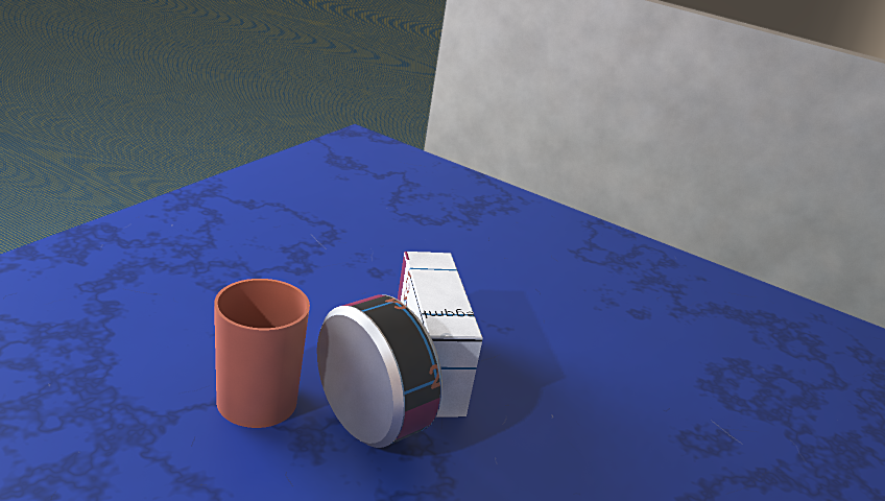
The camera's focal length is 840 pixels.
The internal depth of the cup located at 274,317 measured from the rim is 6 cm.
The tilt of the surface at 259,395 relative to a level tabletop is 88 degrees.
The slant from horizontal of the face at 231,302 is 88 degrees.
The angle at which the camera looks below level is 29 degrees.
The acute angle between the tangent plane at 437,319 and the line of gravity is 90 degrees.
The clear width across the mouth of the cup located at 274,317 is 5 cm.
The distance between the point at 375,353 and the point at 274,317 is 9 cm.
